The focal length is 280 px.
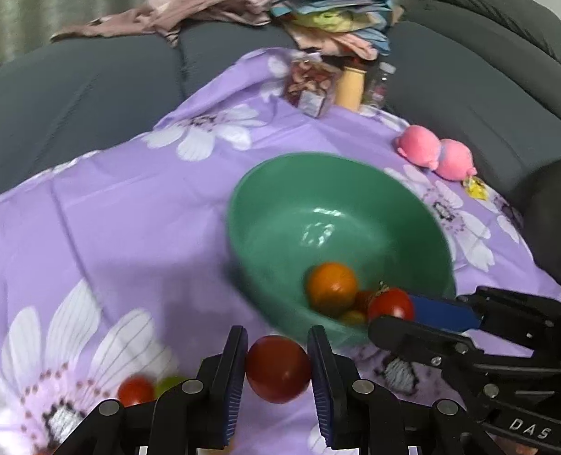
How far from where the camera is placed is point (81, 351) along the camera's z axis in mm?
161

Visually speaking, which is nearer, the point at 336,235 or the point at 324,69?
the point at 336,235

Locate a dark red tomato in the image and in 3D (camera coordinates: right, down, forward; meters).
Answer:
(278,369), at (-0.001, 0.053, 0.097)

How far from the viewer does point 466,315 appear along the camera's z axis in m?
0.128

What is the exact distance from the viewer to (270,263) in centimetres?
27.4

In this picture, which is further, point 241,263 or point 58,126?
point 58,126

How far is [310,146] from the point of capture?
44.1 centimetres

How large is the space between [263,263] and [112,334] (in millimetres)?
155

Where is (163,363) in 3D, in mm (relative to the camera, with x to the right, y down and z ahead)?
(-92, 104, 189)

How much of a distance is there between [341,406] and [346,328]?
10.0cm

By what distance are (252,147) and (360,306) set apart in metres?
0.287

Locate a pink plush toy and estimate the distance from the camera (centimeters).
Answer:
[437,153], 50.1 centimeters

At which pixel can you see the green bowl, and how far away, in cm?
(281, 231), 30.3 cm

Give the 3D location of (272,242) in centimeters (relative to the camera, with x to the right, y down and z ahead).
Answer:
(-0.8, 1.6, 29.2)

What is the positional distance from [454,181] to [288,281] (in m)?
0.511

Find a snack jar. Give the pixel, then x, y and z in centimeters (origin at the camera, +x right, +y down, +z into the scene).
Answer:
(309, 84), at (5.9, -29.6, 52.9)

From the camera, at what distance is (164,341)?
0.194 meters

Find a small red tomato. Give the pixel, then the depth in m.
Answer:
(136, 390), 0.157 m

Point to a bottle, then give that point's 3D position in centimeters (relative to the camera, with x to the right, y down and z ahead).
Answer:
(350, 84), at (17.3, -36.2, 63.1)

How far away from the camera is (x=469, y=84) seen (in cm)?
56.0

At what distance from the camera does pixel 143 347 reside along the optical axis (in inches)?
7.30

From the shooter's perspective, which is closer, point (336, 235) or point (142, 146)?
point (336, 235)

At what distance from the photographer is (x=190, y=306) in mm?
209
